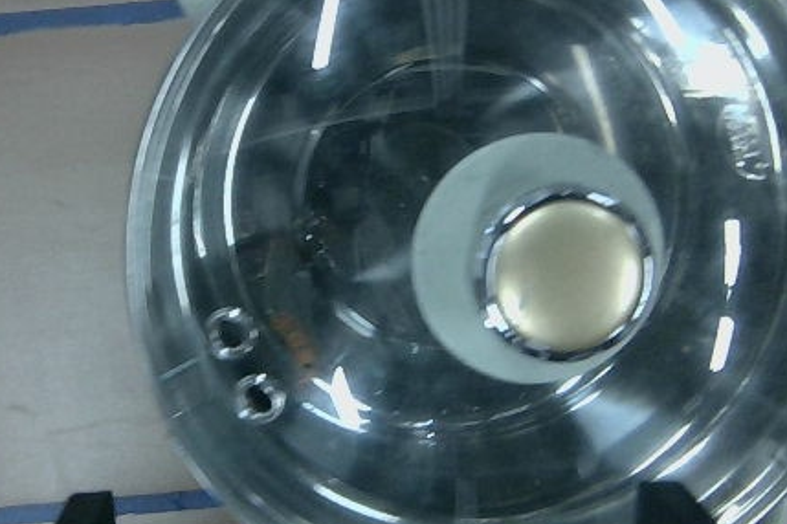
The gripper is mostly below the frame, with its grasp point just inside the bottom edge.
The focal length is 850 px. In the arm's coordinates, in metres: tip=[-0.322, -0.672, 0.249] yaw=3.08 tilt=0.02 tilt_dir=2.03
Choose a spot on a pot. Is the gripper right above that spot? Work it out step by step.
Pot: pixel (505, 218)
Where the gripper would land: (330, 284)
Error right in the image ≈ 0.040 m
Error up in the image ≈ 0.047 m
Image right, in the arm's axes = (cos(yaw), sin(yaw)) = (cos(3.08), sin(3.08)) = (-0.998, 0.062)
Image up, in the arm's axes = (-sin(yaw), cos(yaw)) = (-0.062, -0.998)
Move = error right × image right + error up × image up = 0.040 × (-0.998, 0.062) + 0.047 × (-0.062, -0.998) = (-0.043, -0.044) m
Goal = tip + move = (-0.322, -0.672) + (-0.043, -0.044) = (-0.365, -0.716) m
Length of the move = √((-0.043)² + (-0.044)²) = 0.062 m
Lined up (within 0.02 m)? 0.062 ≥ 0.02, so no
